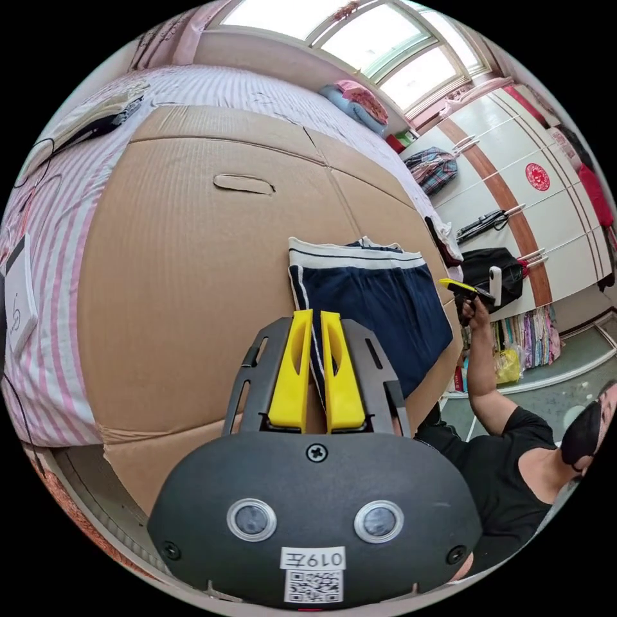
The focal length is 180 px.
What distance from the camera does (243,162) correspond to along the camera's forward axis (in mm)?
308

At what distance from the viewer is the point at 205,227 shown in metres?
0.238

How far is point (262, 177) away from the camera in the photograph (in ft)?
1.077

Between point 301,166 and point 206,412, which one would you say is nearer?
point 206,412

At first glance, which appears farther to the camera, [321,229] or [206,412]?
[321,229]

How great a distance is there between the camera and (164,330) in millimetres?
179

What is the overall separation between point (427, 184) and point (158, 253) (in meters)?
3.064

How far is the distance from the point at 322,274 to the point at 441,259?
1.071m

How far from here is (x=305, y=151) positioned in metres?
0.455

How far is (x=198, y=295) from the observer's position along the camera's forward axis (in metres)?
0.214

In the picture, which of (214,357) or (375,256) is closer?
(214,357)

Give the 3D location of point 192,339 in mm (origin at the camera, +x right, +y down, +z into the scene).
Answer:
(-152, 32, 197)

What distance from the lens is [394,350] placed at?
0.371m

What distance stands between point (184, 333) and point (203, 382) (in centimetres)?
6.7

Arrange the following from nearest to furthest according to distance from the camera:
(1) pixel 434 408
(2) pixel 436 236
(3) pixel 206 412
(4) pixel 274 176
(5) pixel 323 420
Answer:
1. (3) pixel 206 412
2. (5) pixel 323 420
3. (4) pixel 274 176
4. (1) pixel 434 408
5. (2) pixel 436 236

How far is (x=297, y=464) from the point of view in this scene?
0.044 metres

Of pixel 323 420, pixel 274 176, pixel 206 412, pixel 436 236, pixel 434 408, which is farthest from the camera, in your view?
pixel 436 236

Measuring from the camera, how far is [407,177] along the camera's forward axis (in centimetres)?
129.9

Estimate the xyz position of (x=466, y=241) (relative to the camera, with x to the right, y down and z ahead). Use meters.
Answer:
(2.140, -0.991, 1.841)

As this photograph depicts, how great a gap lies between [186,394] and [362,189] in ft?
2.547

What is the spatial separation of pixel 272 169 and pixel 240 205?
17.1 centimetres

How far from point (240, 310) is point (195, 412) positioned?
14.9 centimetres

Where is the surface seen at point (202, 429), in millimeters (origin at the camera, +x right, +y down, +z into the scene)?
(-137, 144, 172)
